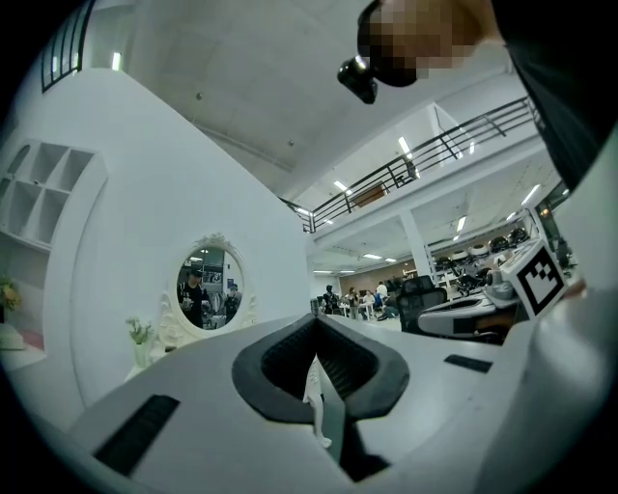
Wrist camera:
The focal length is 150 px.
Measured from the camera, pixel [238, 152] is 426 centimetres away.
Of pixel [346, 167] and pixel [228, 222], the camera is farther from pixel [346, 167].
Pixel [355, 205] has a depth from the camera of 347 centimetres.
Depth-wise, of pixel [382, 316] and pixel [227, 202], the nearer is pixel [227, 202].
